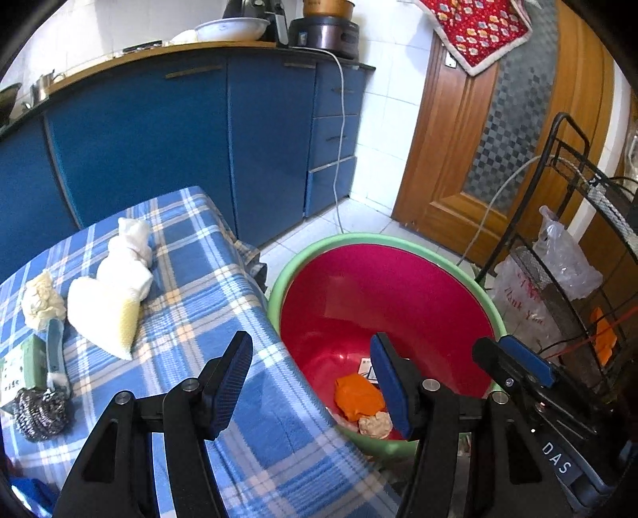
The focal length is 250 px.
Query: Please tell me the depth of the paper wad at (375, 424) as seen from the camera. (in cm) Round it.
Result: about 32 cm
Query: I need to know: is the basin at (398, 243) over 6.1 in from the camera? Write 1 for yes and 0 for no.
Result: 1
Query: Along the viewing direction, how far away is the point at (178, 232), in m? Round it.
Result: about 0.24 m
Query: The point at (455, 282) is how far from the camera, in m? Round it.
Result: about 0.27 m
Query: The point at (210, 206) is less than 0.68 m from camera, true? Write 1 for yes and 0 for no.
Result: 1
